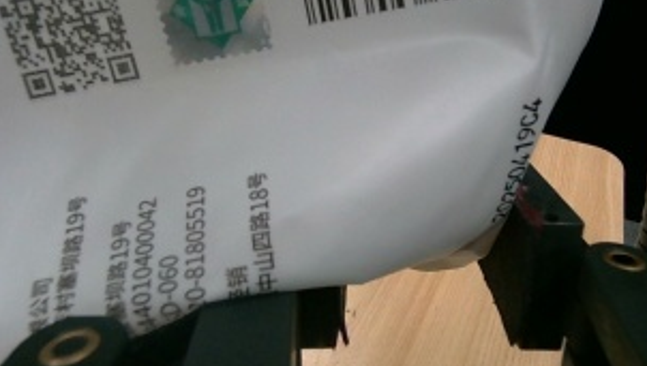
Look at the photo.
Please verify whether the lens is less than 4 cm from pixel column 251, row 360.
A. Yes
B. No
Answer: B
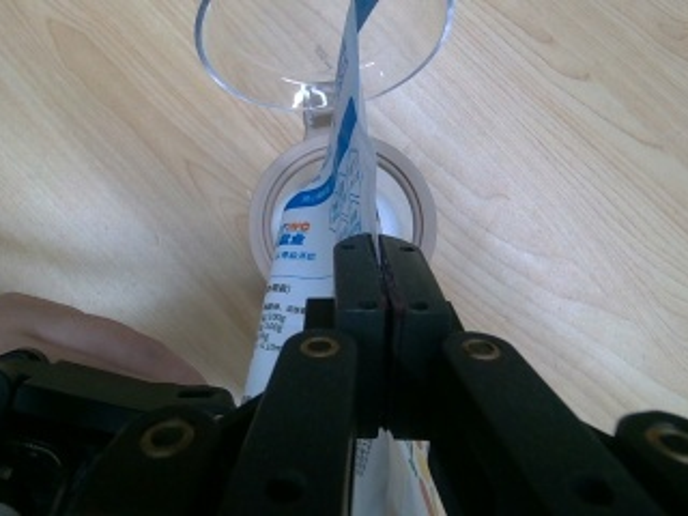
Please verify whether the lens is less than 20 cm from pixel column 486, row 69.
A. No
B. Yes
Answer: A
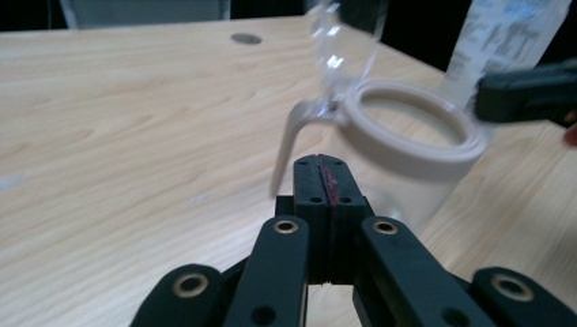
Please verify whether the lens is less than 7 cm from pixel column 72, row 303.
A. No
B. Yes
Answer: A
